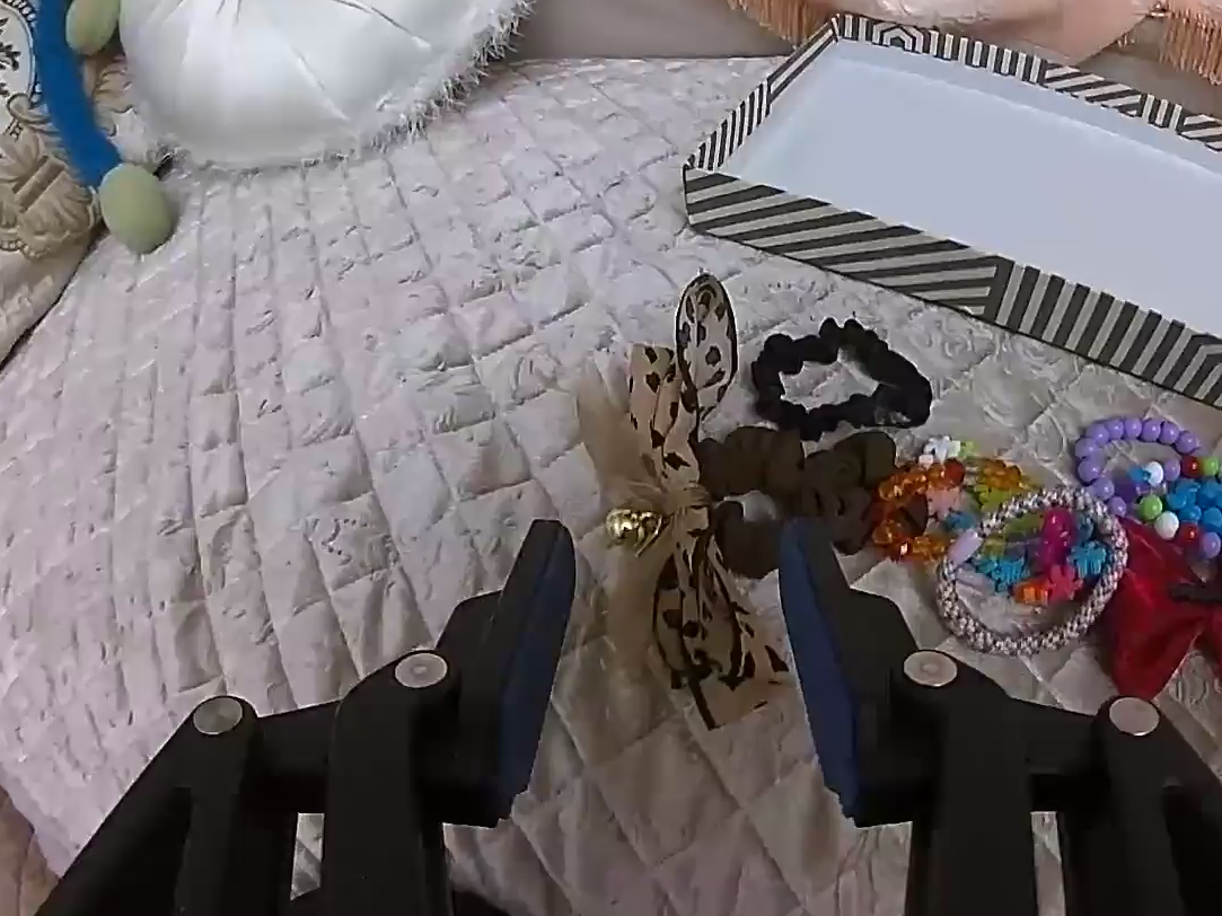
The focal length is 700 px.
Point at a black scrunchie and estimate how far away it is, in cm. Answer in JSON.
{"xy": [900, 399], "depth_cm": 23.9}
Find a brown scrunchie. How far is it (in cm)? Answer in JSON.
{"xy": [832, 486], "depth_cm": 21.1}
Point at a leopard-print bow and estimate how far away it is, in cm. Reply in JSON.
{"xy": [712, 644], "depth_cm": 17.6}
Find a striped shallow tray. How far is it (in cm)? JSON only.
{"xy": [1019, 298], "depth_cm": 26.1}
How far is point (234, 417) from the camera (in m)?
0.280
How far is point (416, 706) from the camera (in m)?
0.070
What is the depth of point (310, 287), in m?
0.342
